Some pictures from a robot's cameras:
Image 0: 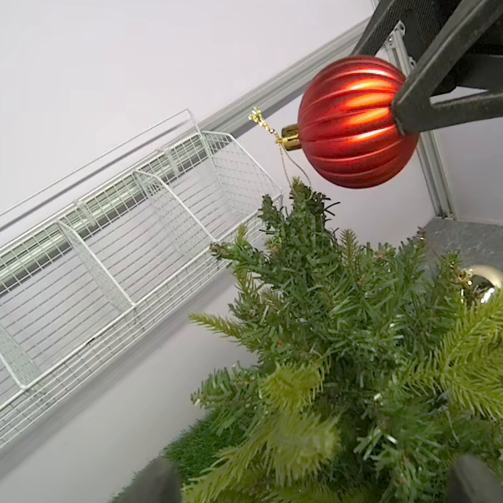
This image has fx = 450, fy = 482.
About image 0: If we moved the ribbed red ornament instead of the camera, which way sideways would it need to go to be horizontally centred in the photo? left
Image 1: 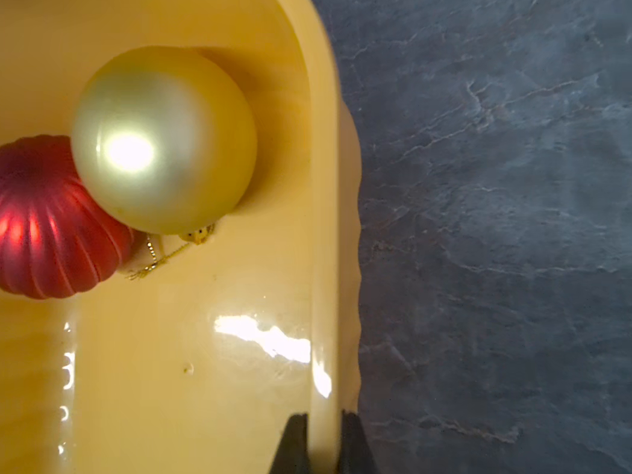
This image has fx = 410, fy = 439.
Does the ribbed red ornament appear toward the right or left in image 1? left
